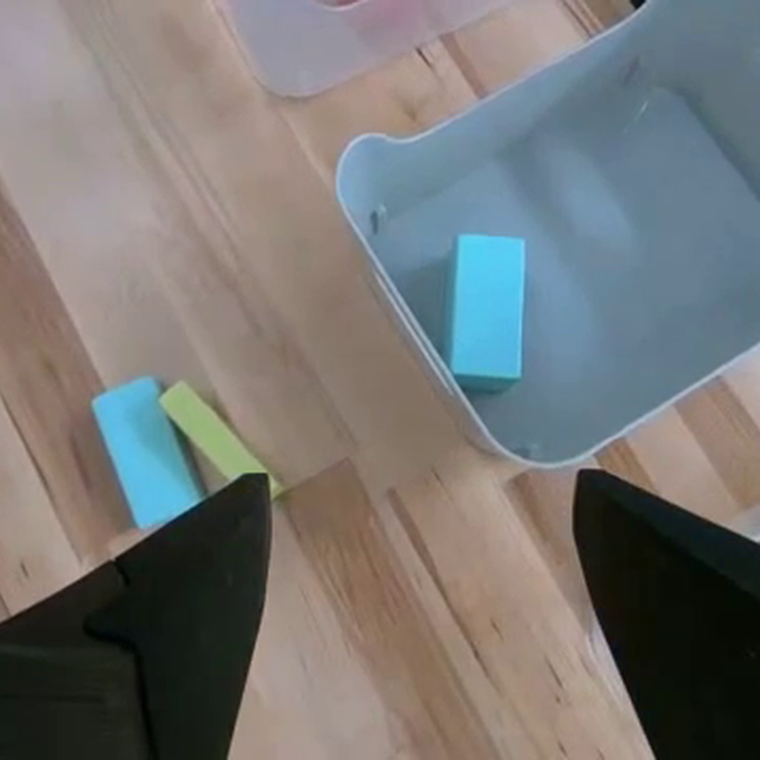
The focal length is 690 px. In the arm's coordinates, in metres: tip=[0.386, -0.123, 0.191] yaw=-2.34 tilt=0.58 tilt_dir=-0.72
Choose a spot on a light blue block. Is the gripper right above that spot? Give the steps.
Light blue block: at (148, 454)
Going straight down, the gripper lands at: (402, 520)
Offset right in the image: about -0.108 m
Offset up in the image: about 0.027 m
Image right, in the arm's axes = (cos(yaw), sin(yaw)) = (cos(-2.34), sin(-2.34)) = (-0.696, -0.718)
Image up, in the arm's axes = (-sin(yaw), cos(yaw)) = (0.718, -0.696)
Move = offset right * image right + offset up * image up = -0.108 * (-0.696, -0.718) + 0.027 * (0.718, -0.696) = (0.095, 0.059) m
Target = tip + move = (0.386, -0.123) + (0.095, 0.059) = (0.481, -0.064) m
Length of the move = sqrt(0.095^2 + 0.059^2) = 0.112 m
Lined up (within 0.02 m)? 0.112 >= 0.02, so no
